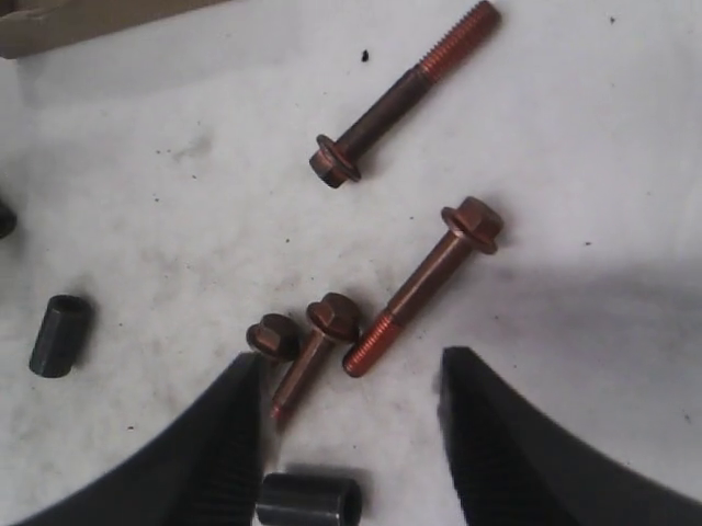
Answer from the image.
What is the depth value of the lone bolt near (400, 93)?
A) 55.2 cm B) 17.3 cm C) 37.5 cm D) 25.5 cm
B
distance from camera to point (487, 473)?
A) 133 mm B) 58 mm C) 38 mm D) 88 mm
D
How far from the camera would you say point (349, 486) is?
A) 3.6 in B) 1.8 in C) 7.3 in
C
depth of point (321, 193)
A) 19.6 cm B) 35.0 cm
A
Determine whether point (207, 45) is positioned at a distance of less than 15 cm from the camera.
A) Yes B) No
B
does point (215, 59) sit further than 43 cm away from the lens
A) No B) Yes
A
